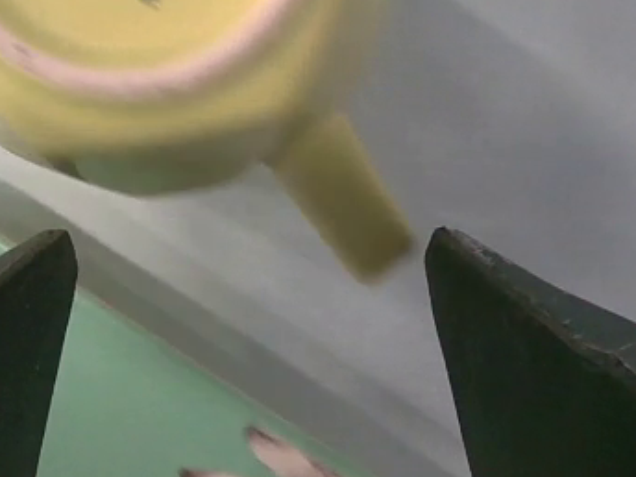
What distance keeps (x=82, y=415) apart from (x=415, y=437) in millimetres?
93

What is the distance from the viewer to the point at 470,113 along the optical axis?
202mm

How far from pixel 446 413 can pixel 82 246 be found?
0.113 metres

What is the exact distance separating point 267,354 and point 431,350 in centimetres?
4.7

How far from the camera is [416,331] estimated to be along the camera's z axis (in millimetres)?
210

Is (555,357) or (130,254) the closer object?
(555,357)

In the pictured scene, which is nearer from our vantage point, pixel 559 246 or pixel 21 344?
pixel 21 344

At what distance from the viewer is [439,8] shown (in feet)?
0.641

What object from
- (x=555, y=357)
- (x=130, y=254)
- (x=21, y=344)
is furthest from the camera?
(x=130, y=254)

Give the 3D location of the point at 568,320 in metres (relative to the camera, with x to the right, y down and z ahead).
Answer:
(0.033, 0.011, 0.100)

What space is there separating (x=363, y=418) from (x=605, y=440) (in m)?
0.134

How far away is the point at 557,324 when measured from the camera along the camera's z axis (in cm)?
9.8

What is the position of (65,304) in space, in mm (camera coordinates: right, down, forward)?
(-51, 13, 143)

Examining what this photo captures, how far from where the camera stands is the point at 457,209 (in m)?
0.206

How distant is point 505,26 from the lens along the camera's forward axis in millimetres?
199

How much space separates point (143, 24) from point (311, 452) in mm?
149

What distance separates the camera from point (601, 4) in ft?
0.662

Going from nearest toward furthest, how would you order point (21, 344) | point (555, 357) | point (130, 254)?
point (555, 357) < point (21, 344) < point (130, 254)

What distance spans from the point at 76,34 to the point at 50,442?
14.8 centimetres

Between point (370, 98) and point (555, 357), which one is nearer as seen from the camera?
point (555, 357)

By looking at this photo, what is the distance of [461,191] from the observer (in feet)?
0.672

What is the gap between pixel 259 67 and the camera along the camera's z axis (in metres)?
0.084

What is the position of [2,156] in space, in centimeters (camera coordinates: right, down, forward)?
(-8.4, -2.2, 18.5)
